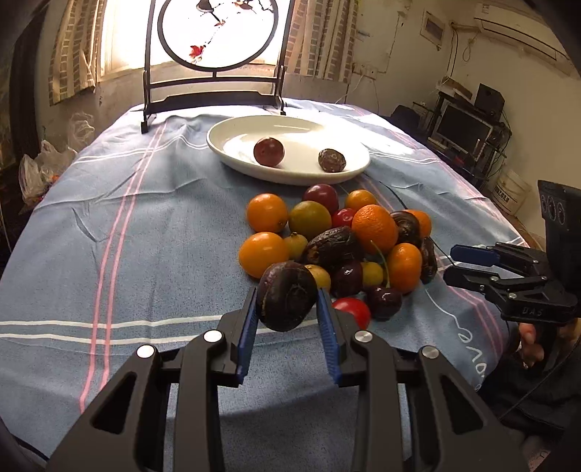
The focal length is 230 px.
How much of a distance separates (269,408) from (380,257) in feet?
0.46

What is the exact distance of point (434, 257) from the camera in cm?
18.8

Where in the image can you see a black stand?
(216, 31)

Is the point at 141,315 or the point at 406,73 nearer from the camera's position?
the point at 141,315

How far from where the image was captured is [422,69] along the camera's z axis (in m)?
1.12

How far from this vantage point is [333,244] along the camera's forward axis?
0.549 feet

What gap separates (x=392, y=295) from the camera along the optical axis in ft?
0.50

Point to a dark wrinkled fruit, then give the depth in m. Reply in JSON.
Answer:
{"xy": [331, 160], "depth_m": 0.304}

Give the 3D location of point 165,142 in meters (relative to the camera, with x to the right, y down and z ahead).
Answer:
(-0.221, -0.168, 0.332)

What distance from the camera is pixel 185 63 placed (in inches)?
14.54

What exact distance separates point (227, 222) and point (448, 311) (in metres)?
0.23

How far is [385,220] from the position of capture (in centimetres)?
17.7

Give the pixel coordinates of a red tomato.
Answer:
(352, 310)

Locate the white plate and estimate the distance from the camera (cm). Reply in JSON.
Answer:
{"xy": [289, 130], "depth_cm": 41.3}

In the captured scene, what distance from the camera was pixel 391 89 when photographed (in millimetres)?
1237

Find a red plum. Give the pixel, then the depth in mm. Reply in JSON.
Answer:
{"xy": [269, 151], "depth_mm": 278}

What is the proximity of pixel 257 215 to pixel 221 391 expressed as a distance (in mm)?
140

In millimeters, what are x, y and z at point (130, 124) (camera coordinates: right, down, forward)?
(-392, -276, 399)

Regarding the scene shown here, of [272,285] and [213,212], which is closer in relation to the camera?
[272,285]

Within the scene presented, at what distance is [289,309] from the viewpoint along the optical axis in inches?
4.20

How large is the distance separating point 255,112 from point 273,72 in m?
0.74

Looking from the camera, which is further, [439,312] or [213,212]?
[213,212]
